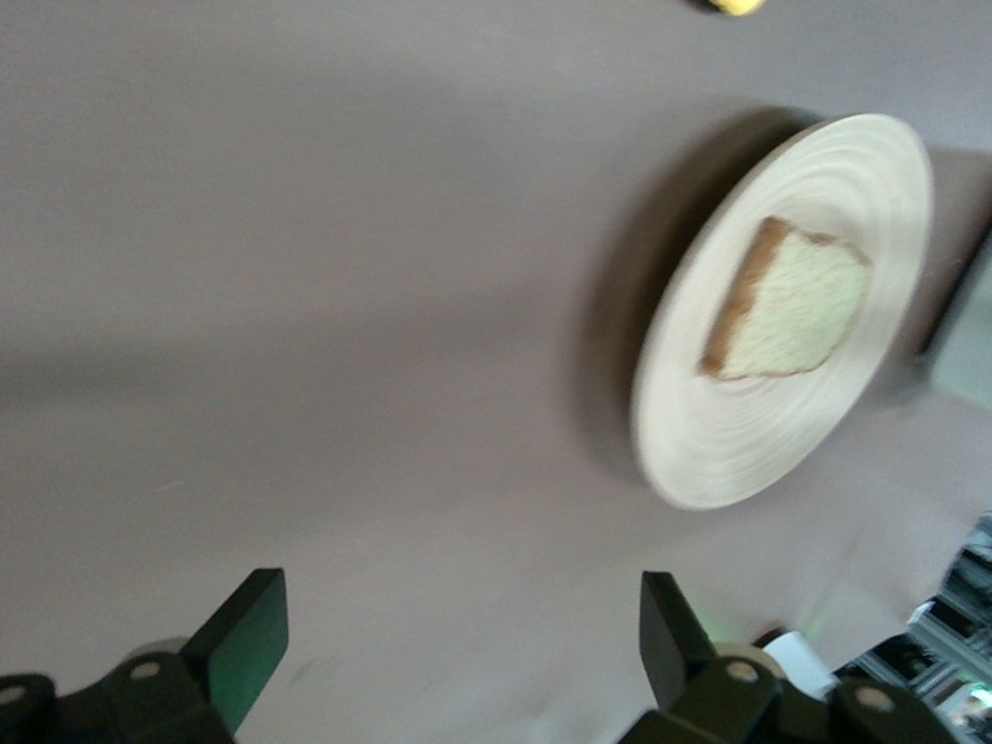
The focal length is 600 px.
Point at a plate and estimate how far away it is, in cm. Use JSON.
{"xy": [715, 442], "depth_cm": 47.5}
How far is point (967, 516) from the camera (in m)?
1.151
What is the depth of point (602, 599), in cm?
54.0
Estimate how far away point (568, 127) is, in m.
0.308
